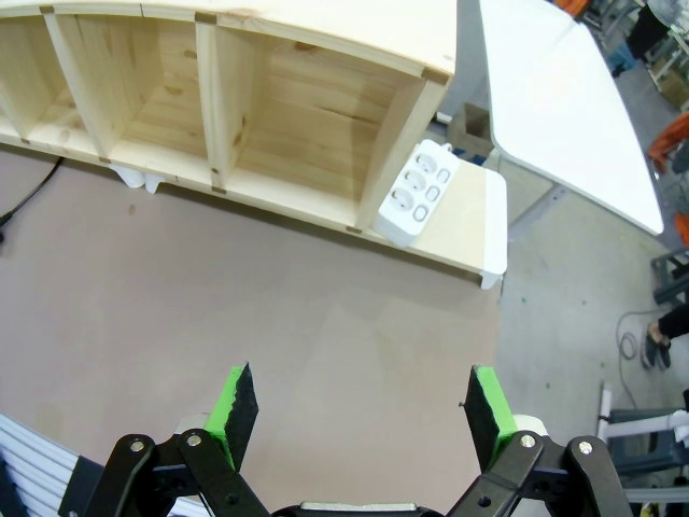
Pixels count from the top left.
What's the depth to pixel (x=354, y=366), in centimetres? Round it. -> 51
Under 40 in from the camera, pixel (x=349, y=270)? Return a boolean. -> True
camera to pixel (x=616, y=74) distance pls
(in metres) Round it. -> 3.03
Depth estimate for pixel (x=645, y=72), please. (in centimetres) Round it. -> 365
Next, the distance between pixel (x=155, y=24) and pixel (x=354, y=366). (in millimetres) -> 571
